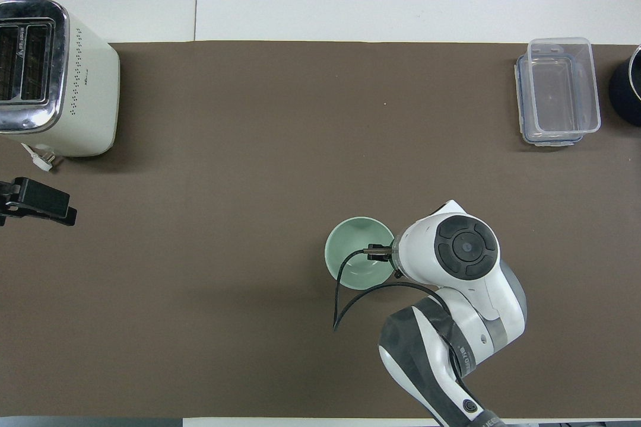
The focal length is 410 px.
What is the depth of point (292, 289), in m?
0.84
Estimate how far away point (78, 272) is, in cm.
84.3
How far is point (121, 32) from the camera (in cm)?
91.4
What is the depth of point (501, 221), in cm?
85.4
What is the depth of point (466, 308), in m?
0.46
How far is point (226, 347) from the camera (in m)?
0.83
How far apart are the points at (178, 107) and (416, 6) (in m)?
0.57
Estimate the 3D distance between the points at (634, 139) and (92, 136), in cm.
111.9
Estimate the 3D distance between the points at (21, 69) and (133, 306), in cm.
48.1
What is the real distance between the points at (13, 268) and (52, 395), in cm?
27.3
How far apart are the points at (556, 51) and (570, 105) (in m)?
0.12
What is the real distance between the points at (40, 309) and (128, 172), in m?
0.33
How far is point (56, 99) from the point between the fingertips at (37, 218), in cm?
31.7
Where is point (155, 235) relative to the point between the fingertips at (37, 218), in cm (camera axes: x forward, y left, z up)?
34.5, 3.0, -4.0
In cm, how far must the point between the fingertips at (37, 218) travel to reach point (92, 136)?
35.7
